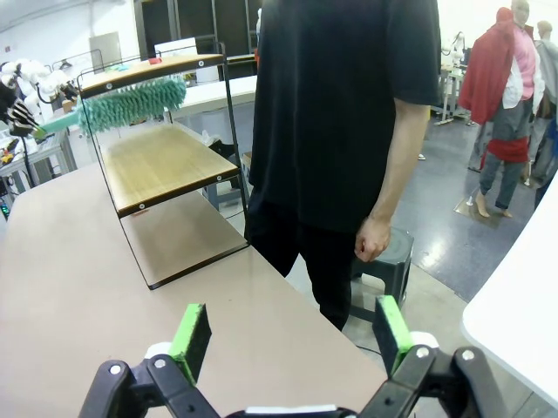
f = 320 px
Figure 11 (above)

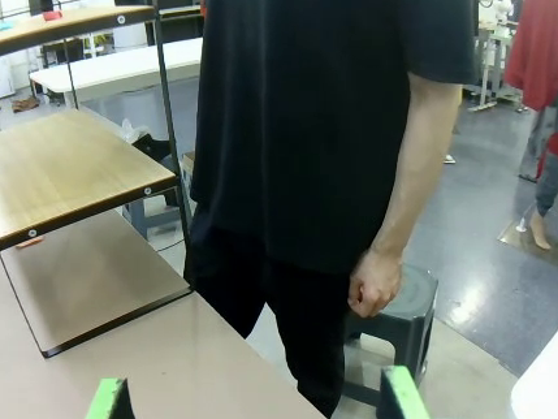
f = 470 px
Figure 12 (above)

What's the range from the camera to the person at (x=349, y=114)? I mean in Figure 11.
54.1 centimetres
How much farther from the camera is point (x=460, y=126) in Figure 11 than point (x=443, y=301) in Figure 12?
200.1 centimetres
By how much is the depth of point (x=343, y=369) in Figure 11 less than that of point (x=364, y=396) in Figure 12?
93.9 centimetres
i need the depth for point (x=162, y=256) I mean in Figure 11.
57.8 centimetres
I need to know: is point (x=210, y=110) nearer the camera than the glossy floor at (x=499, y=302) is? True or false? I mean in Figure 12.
True
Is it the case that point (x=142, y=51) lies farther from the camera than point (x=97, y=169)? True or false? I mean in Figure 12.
True
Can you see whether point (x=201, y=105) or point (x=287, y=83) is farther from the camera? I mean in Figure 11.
Point (x=201, y=105)
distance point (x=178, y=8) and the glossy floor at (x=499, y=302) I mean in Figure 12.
693.3 centimetres
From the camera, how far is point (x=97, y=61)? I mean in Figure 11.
486.4 centimetres
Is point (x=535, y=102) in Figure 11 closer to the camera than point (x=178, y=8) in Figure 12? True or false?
True
